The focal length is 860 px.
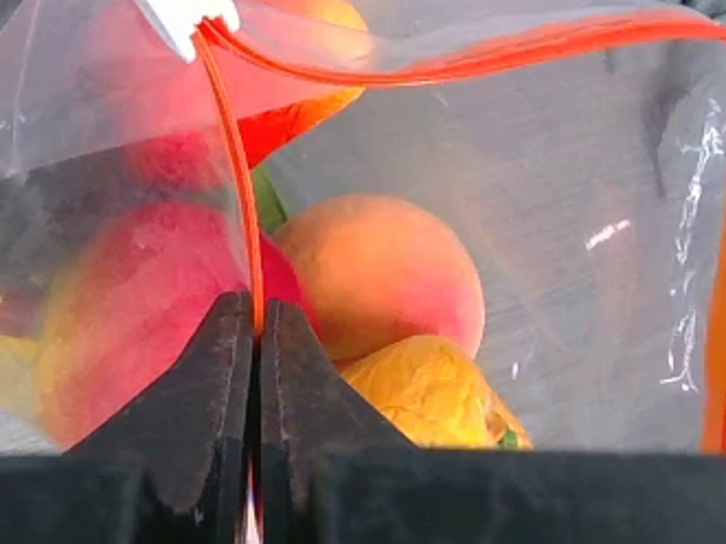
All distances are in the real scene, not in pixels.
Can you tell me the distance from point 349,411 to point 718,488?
0.061m

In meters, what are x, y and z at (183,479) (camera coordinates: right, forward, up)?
(-0.015, 0.073, -0.018)

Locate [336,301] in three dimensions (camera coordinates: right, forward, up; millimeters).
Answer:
(-8, 248, -8)

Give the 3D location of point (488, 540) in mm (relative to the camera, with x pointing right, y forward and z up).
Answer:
(5, 34, -10)

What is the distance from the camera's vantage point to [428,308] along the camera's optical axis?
0.251 m

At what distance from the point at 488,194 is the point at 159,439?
1.194 ft

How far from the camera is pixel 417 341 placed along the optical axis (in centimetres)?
22.4

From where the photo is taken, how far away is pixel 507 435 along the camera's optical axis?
221 millimetres

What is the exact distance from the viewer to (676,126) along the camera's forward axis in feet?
1.620

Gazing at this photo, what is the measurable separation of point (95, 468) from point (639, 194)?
484mm

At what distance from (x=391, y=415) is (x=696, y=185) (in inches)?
14.05

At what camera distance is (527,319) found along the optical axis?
45.7cm

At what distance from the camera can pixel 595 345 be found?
488 mm

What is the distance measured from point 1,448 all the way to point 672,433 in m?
0.379

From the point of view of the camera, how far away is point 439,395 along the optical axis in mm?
212

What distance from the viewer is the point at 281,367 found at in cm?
10.8

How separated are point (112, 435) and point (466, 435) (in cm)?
13.6

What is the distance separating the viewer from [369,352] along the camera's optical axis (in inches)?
9.65
